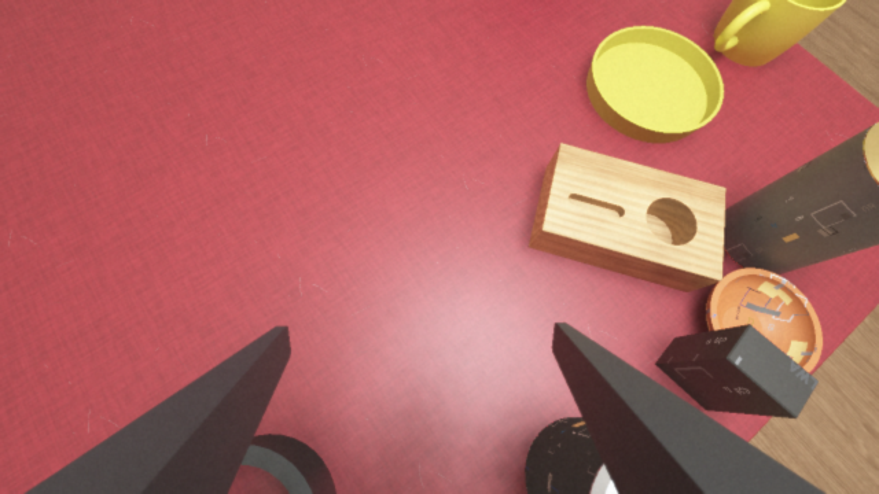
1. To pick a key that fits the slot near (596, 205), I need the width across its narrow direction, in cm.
1.0 cm
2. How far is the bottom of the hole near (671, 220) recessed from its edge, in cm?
3.1 cm
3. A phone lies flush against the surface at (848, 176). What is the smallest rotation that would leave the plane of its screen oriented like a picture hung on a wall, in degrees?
0 deg
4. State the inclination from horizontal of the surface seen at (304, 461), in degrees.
90 deg
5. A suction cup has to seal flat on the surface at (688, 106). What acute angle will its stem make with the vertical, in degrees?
0 deg
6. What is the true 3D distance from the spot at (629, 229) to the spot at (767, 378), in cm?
11.7 cm
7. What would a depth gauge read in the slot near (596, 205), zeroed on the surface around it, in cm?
0.9 cm
